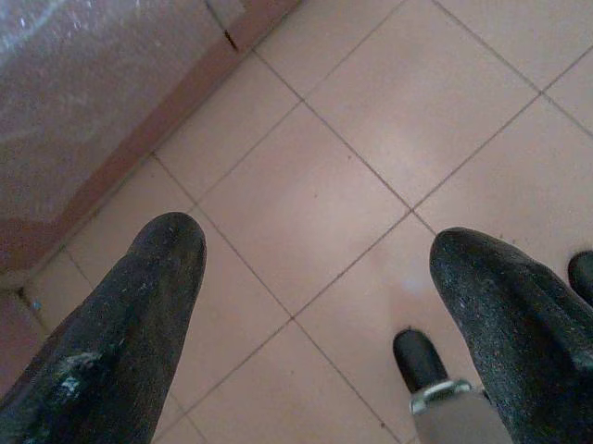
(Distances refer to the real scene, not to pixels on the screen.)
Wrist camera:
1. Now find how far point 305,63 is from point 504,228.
477 mm.
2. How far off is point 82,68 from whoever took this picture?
485 mm.
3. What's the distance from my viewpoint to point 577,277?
588 mm.
